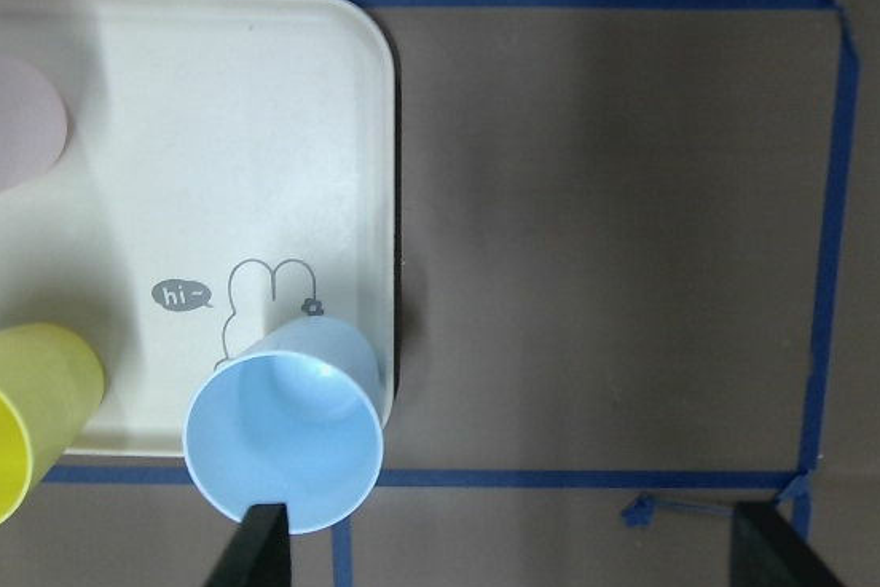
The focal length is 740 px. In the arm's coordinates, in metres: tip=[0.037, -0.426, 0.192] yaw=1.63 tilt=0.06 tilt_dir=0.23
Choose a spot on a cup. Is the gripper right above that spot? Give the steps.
Cup: pixel (284, 421)
Where the gripper would land: (484, 301)
Offset right in the picture ≈ -0.097 m
Offset up in the picture ≈ -0.052 m
Picture right, in the arm's axes = (cos(yaw), sin(yaw)) = (cos(1.63), sin(1.63)) = (-0.059, 0.998)
Picture up, in the arm's axes = (-sin(yaw), cos(yaw)) = (-0.998, -0.059)
Move = offset right × picture right + offset up × picture up = -0.097 × (-0.059, 0.998) + (-0.052) × (-0.998, -0.059) = (0.058, -0.094) m
Goal = tip + move = (0.037, -0.426) + (0.058, -0.094) = (0.095, -0.520) m
Distance to move = √(0.058² + (-0.094)²) = 0.110 m
Lined up (within 0.02 m)? 0.110 ≥ 0.02, so no
